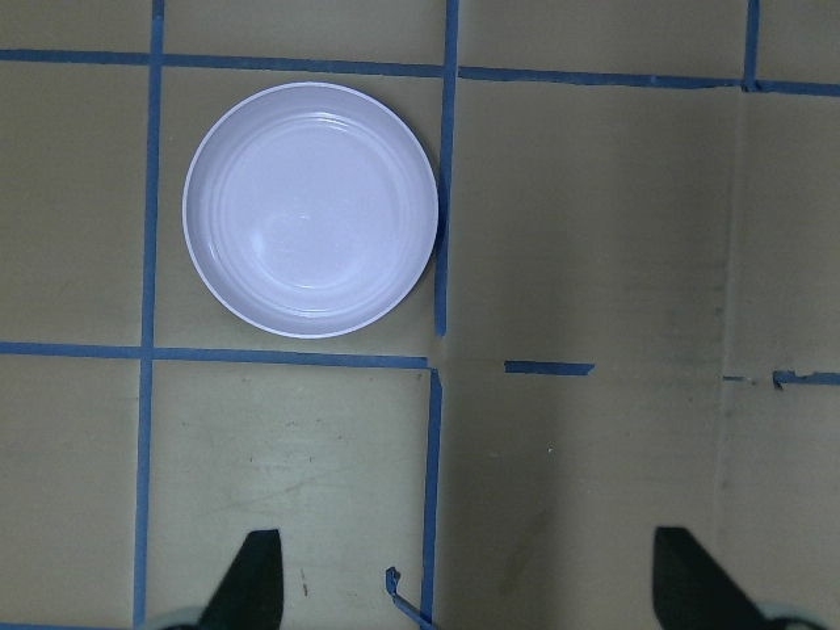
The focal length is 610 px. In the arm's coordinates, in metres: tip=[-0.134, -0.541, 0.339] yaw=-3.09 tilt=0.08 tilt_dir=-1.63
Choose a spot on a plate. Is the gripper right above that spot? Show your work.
Plate: at (310, 193)
Where the gripper would land: (435, 374)
Error right in the picture ≈ -0.101 m
Error up in the picture ≈ 0.150 m
Picture right, in the arm's axes = (cos(yaw), sin(yaw)) = (cos(-3.09), sin(-3.09)) = (-0.999, -0.052)
Picture up, in the arm's axes = (-sin(yaw), cos(yaw)) = (0.052, -0.999)
Move = error right · picture right + error up · picture up = -0.101 · (-0.999, -0.052) + 0.150 · (0.052, -0.999) = (0.109, -0.145) m
New position = tip + move = (-0.134, -0.541) + (0.109, -0.145) = (-0.025, -0.686) m
Length of the move = √(0.109² + (-0.145)²) = 0.181 m
Lined up (within 0.02 m)? 0.181 ≥ 0.02, so no
